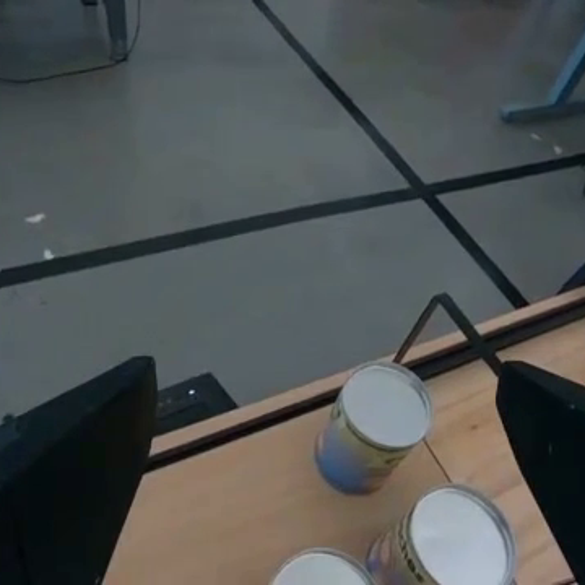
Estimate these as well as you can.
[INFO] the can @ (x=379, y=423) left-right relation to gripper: Right.
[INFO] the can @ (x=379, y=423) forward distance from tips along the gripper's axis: 0.217m.
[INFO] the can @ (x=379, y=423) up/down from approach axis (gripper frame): 0.151m down.
